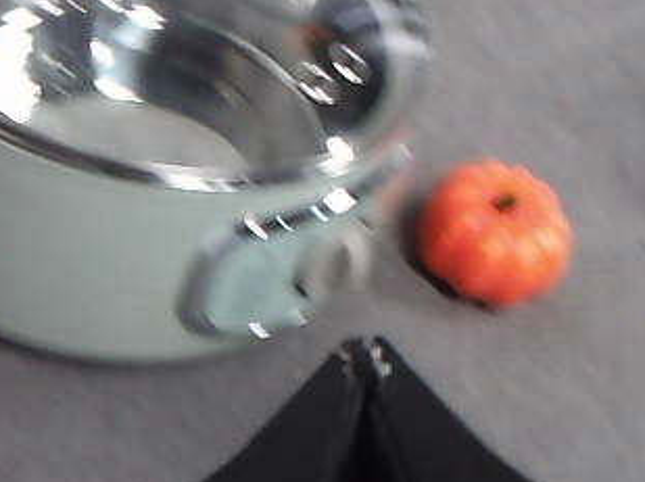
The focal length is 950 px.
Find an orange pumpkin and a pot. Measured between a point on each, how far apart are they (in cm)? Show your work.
Orange pumpkin: at (495, 230), depth ≈ 49.2 cm
Pot: at (132, 63), depth ≈ 50.3 cm
Offset in the image plane ≈ 21.1 cm
Depth offset = 50.3 - 49.2 = 1.1 cm
Straight-line distance = sqrt(offset in the image plane^2 + depth offset^2) = sqrt(21.1^2 + 1.1^2) = 21.1 cm
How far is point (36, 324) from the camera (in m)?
0.385
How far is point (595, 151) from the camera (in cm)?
65.5
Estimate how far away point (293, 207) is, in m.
0.360
